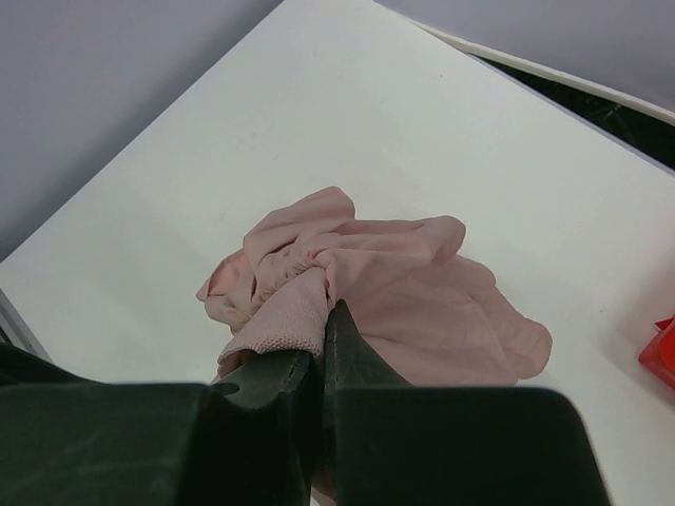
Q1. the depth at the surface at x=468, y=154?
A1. ~54.1 centimeters

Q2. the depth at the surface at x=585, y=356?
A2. ~45.1 centimeters

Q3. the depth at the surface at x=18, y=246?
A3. ~62.5 centimeters

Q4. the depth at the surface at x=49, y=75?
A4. ~50.9 centimeters

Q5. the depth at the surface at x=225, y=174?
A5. ~58.5 centimeters

